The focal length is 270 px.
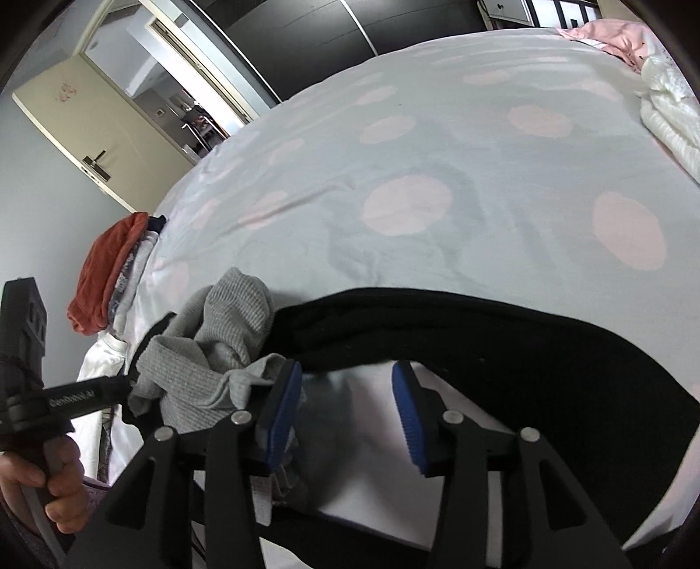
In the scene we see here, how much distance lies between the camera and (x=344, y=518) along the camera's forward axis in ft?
0.372

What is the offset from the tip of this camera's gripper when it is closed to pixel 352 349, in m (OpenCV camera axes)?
(0.002, -0.008, 0.024)

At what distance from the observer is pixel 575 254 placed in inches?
4.54

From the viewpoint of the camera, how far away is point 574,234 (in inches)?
4.71

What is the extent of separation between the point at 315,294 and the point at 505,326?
130 mm

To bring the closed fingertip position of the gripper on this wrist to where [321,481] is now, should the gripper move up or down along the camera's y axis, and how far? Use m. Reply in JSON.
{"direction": "down", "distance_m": 0.067}

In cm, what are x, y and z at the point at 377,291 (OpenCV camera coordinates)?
(1.8, -0.5, 16.0)

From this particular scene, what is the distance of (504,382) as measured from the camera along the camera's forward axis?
10.7cm

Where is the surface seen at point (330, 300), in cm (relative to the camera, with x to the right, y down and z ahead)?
(-1.1, 0.0, 17.0)

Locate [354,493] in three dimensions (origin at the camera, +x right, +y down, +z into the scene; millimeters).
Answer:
(3, 104, 119)

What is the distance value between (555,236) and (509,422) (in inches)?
4.41

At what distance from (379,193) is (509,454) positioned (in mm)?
207

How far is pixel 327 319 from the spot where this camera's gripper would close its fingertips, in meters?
0.048

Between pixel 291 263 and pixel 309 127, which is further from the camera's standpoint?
pixel 309 127

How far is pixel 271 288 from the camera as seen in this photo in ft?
0.735

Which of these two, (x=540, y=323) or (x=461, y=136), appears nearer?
(x=540, y=323)

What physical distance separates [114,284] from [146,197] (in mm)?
998

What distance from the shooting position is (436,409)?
83 millimetres

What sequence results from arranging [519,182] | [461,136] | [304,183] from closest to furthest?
[519,182]
[461,136]
[304,183]

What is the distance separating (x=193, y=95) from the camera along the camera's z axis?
4.983ft

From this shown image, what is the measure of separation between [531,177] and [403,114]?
0.634ft

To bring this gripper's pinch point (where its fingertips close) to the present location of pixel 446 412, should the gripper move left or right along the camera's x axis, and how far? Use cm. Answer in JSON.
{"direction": "right", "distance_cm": 3.1}

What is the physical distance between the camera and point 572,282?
111 millimetres

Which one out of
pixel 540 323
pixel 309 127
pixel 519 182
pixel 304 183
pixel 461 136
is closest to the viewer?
pixel 540 323

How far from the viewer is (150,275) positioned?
1.454 feet

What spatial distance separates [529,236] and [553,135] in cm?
13.1

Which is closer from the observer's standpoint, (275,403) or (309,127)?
(275,403)
